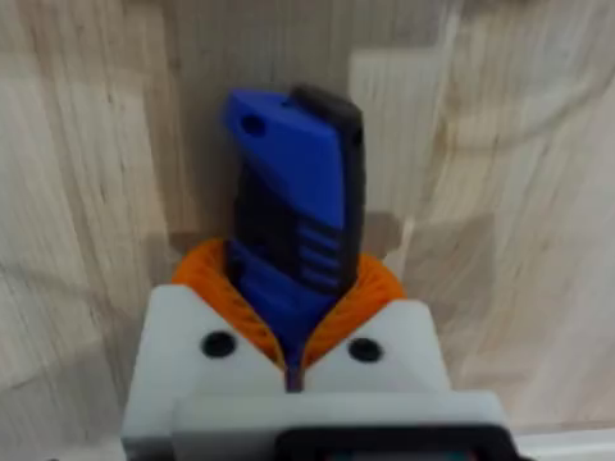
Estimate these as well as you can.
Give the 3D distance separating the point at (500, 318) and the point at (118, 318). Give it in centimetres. 18.7 centimetres
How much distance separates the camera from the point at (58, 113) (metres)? 0.153 metres
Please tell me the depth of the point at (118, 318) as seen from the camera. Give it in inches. 8.2 inches
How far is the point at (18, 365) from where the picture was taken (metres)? 0.215 metres
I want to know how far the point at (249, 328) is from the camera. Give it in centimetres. 15.1 centimetres
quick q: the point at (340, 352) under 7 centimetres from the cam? Nope
